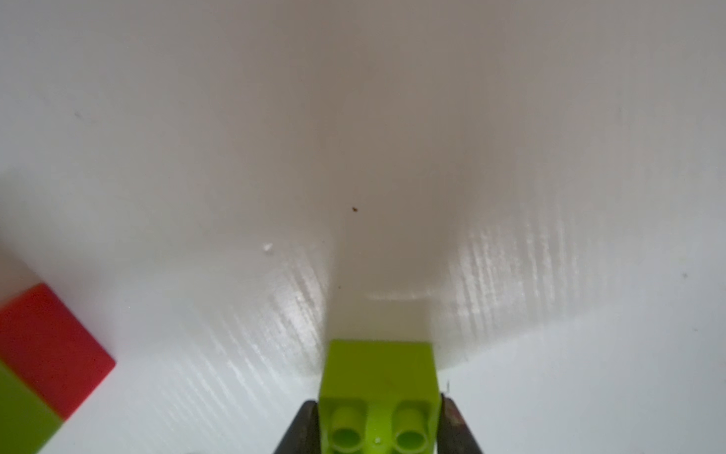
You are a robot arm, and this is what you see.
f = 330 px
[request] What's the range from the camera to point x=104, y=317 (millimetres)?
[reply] 100
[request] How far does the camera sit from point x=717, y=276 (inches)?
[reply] 3.5
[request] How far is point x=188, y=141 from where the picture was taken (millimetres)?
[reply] 79
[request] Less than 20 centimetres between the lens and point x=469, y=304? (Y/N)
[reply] Y
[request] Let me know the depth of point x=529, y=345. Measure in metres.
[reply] 0.101
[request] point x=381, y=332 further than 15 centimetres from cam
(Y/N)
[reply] N
